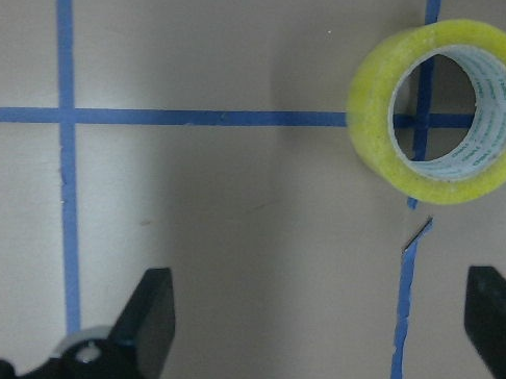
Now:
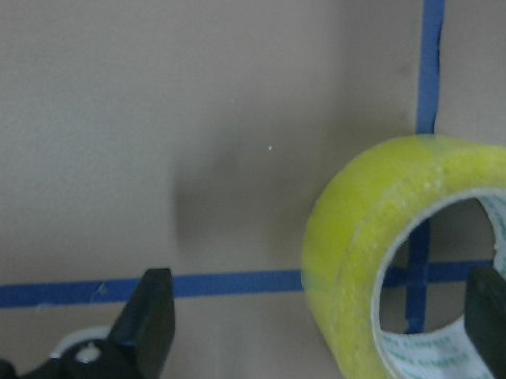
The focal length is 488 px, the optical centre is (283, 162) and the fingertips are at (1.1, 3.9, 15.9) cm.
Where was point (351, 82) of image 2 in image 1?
out of view
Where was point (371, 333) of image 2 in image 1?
[387, 129]
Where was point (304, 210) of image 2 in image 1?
[349, 75]
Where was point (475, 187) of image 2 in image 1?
[453, 44]
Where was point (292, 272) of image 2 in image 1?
[339, 113]
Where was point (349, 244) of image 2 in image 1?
[376, 74]
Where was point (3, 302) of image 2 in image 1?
[166, 120]
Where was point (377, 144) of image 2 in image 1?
[398, 31]
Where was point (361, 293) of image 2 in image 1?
[383, 103]
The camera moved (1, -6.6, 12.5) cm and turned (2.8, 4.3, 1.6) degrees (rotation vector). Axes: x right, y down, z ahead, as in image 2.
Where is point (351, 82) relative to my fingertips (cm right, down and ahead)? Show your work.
In image 1: out of view, so can't triangulate
Depth by eye: about 20.6 cm
Right of the camera = (x - centre x) * depth / focal length = (351 - 283) * 20.6 / 488 = 2.9 cm
Down from the camera = (y - centre y) * depth / focal length = (82 - 162) * 20.6 / 488 = -3.4 cm
Offset = (right, down, depth) - fingertips = (2.9, -3.4, 20.6) - (1.1, 3.9, 15.9) = (1.8, -7.3, 4.7) cm
Between the fingers? no
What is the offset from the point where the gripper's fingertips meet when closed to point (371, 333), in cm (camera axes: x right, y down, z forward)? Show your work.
In image 1: (387, 129)
Lens distortion: small
Without the rotation = (387, 129) rotated by (-2.8, -4.3, -1.6) degrees = (348, 151)
Shift in y = 151 - 333 = -182 px
Pixels from centre = 151 - 162 = -11 px
Depth = (focal length * move down - pixels from centre * move ahead) / shift = (488 * (-6.6) - (-11) * 12.5) / (-182) = (-3220.8 - (-137.5)) / (-182) = -3083.3 / (-182) = 16.9 cm
Right of the camera = (x - centre x) * depth / focal length = (371 - 283) * 16.9 / 488 = 3.0 cm
Down from the camera = (y - centre y) * depth / focal length = (333 - 162) * 16.9 / 488 = 5.9 cm
Offset = (right, down, depth) - fingertips = (3.0, 5.9, 16.9) - (1.1, 3.9, 15.9) = (1.9, 2.0, 1.0) cm
Between the fingers? no
